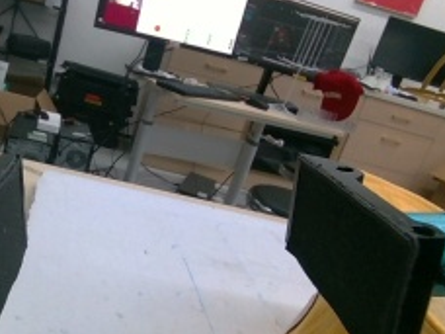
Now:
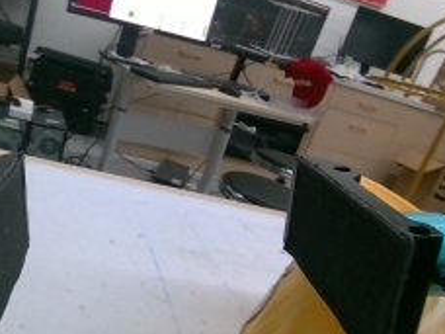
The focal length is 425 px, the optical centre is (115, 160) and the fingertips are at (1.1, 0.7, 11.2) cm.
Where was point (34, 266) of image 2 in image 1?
[71, 274]
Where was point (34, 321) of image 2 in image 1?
[74, 327]
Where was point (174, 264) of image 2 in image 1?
[208, 275]
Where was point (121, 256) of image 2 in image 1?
[156, 266]
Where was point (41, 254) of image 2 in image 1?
[79, 263]
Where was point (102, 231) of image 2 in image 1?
[136, 241]
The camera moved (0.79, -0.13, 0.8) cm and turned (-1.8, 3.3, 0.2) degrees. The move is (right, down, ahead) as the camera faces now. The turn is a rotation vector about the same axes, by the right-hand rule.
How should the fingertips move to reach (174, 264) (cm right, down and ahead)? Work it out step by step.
Match in image 1: (208, 275)
Lens distortion: small
Without the rotation = (208, 275) rotated by (1.8, -3.3, -0.2) degrees = (182, 259)
Disparity in x = 182 - 174 = 8 px, too small to triangulate
Depth ≈ 32.4 cm
Right of the camera = (x - centre x) × depth / focal length = (174 - 115) × 32.4 / 425 = 4.5 cm
Down from the camera = (y - centre y) × depth / focal length = (264 - 160) × 32.4 / 425 = 7.9 cm
Offset = (right, down, depth) - fingertips = (4.5, 7.9, 32.4) - (1.1, 0.7, 11.2) = (3.4, 7.2, 21.2) cm
Between the fingers? no
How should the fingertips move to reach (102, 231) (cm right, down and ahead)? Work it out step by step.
Match in image 1: (136, 241)
Lens distortion: small
Without the rotation = (136, 241) rotated by (1.8, -3.3, -0.2) degrees = (112, 227)
Disparity in x = 112 - 102 = 10 px
Pixels from centre = 112 - 115 = -3 px
Depth = (focal length × move right - pixels from centre × move ahead) / disparity = (425 × 0.79 - (-3) × 0.8) / 10 = (335.75 - (-2.4)) / 10 = 338.15 / 10 = 33.8 cm
Right of the camera = (x - centre x) × depth / focal length = (102 - 115) × 33.8 / 425 = -1.0 cm
Down from the camera = (y - centre y) × depth / focal length = (231 - 160) × 33.8 / 425 = 5.6 cm
Offset = (right, down, depth) - fingertips = (-1.0, 5.6, 33.8) - (1.1, 0.7, 11.2) = (-2.1, 4.9, 22.6) cm
Between the fingers? no
